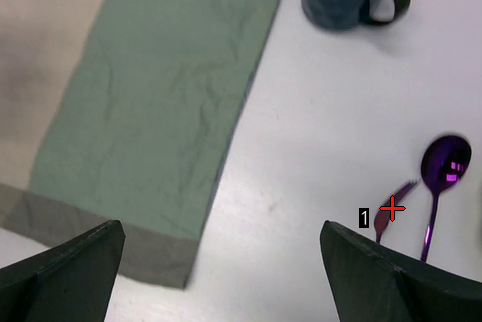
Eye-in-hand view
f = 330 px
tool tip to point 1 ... 0.226 m
